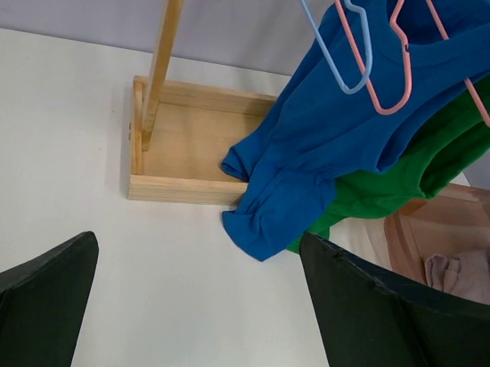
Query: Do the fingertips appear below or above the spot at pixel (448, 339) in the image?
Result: Above
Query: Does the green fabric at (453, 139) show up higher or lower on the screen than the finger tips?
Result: Higher
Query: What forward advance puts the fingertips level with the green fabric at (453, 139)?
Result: 23.2cm
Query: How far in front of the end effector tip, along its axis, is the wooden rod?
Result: 32.1cm
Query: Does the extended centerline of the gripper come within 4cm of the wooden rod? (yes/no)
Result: No
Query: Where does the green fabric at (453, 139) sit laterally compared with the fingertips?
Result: Right by 29.0cm
